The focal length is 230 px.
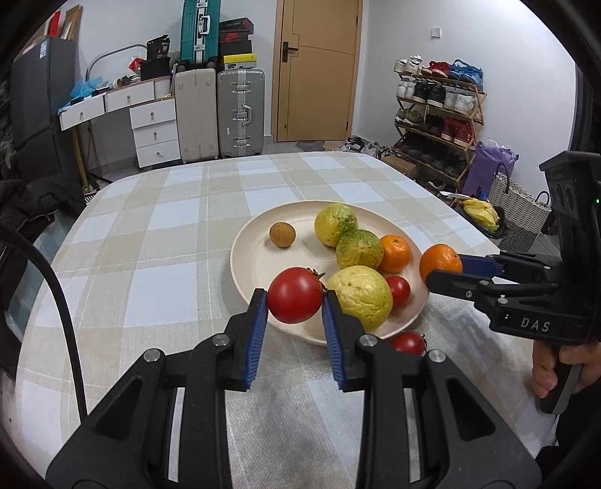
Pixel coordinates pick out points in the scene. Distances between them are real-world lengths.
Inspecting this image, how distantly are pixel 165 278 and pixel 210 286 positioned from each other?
2.48 inches

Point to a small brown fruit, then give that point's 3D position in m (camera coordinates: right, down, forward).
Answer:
(282, 234), at (-0.016, -0.002, 0.289)

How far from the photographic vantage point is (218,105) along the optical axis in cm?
213.0

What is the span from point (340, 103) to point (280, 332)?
3.535m

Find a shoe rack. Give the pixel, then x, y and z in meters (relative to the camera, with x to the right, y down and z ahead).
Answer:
(436,112), at (1.249, -1.096, 1.552)

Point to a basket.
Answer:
[520, 210]

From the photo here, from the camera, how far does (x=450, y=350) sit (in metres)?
0.184

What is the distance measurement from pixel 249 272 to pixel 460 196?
1.041m

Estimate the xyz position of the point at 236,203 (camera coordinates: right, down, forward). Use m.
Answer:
(-0.104, -0.058, 0.398)

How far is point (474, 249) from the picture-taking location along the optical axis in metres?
0.329

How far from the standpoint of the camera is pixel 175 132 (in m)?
2.083

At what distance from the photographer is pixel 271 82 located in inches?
100.82

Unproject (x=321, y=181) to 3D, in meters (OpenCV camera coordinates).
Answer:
(0.056, -0.120, 0.488)

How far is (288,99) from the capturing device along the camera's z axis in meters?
2.770

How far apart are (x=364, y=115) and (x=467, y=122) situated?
2.004 meters

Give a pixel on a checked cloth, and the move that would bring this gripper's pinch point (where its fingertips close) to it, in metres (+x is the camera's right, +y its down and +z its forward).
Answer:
(150, 233), offset (-0.232, -0.041, 0.190)

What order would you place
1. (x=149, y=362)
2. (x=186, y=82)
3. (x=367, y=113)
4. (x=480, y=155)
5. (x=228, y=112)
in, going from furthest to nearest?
(x=367, y=113)
(x=228, y=112)
(x=186, y=82)
(x=480, y=155)
(x=149, y=362)

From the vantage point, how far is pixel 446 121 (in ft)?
4.532

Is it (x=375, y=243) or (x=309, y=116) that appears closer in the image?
(x=375, y=243)

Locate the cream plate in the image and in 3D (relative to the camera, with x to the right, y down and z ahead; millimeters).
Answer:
[255, 259], at (-48, 28, 278)

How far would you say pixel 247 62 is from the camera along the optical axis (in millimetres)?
2091

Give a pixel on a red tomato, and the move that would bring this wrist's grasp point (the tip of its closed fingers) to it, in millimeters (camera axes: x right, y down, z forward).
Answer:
(399, 290), offset (106, 19, 83)

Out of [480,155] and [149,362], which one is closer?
[149,362]
